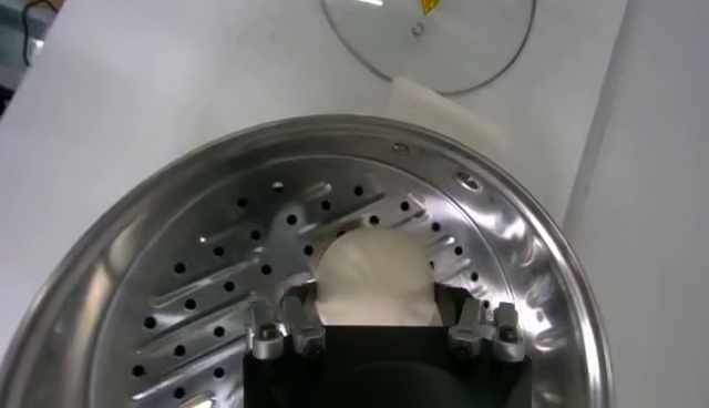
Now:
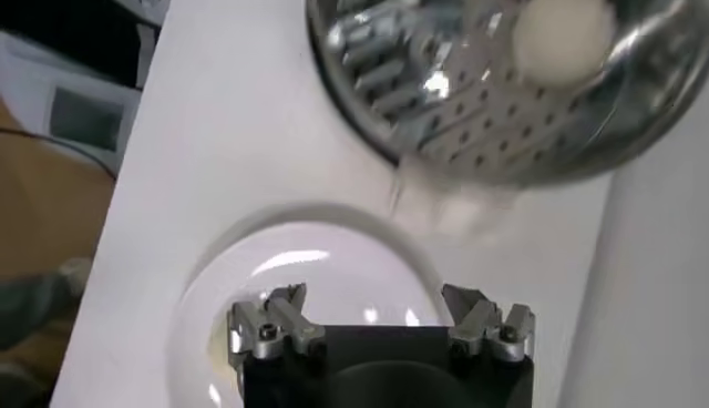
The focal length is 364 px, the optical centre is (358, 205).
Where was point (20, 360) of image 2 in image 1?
out of view
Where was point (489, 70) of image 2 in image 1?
out of view
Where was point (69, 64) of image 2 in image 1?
out of view
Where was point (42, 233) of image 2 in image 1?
out of view
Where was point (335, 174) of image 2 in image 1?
out of view
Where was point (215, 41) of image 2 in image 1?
[24, 254]
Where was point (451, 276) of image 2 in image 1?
out of view
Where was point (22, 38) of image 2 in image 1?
out of view
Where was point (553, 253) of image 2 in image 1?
out of view
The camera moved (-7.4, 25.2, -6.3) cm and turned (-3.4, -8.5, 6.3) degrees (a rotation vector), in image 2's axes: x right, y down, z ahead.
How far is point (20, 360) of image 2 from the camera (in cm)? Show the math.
In image 1: out of view, so can't triangulate
Estimated depth ≈ 109.8 cm
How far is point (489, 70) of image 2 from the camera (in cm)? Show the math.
In image 1: out of view, so can't triangulate
Estimated depth ≈ 31.2 cm
